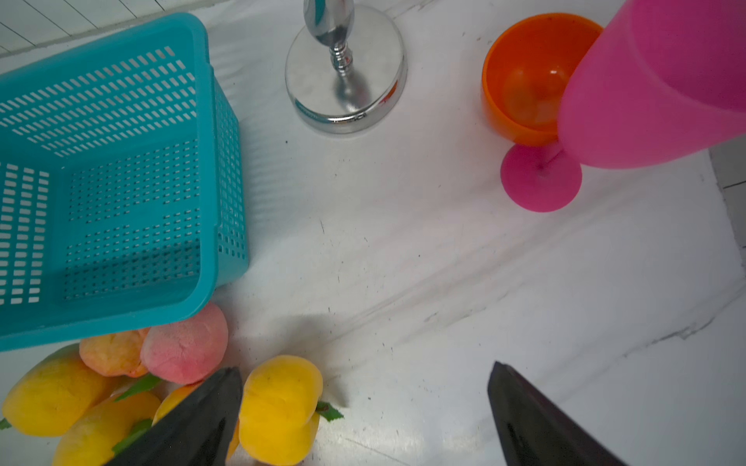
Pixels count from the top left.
1. Compute the lateral displacement of the basket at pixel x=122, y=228 from the center of the fingertips. In centimeters, please. Format: JSON Use signs: + is right.
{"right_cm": -31.6}
2. How much approach distance remains between the fingertips and the basket? In centimeters, please. Format: JSON
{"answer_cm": 24.1}
